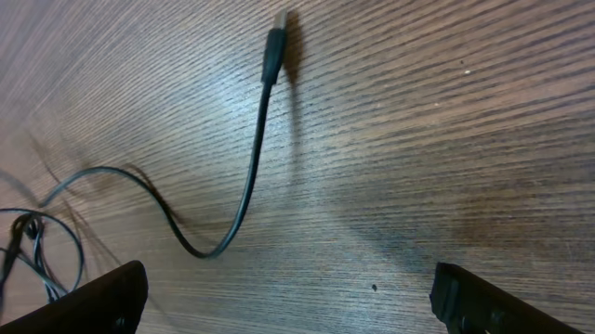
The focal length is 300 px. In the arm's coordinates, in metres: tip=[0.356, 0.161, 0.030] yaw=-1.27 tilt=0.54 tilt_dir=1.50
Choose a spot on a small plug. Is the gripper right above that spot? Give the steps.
Small plug: at (275, 42)
Where the gripper would land: (342, 227)
Gap right in the picture ≈ -0.030 m
Gap up in the picture ≈ 0.076 m
Picture right, in the arm's axes = (cos(yaw), sin(yaw)) = (cos(-1.27), sin(-1.27)) = (0.296, -0.955)
Picture up, in the arm's axes = (-sin(yaw), cos(yaw)) = (0.955, 0.296)
Move = gap right · picture right + gap up · picture up = -0.030 · (0.296, -0.955) + 0.076 · (0.955, 0.296) = (0.064, 0.051) m
Target = tip + move = (0.356, 0.161) + (0.064, 0.051) = (0.420, 0.212) m
Distance to move = √(0.064² + 0.051²) = 0.082 m
Lined up (within 0.02 m)? 0.082 ≥ 0.02, so no
